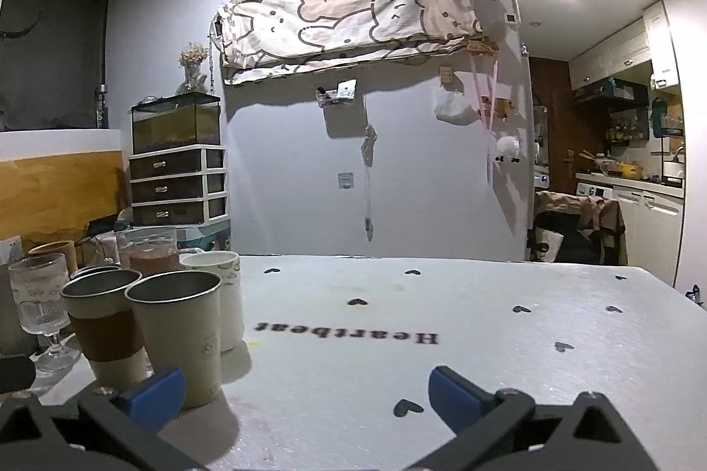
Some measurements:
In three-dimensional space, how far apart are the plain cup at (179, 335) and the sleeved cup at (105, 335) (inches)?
3.3 in
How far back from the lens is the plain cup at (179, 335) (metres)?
0.283 m
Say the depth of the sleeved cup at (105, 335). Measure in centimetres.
30.3 cm
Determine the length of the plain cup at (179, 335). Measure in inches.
4.8 in
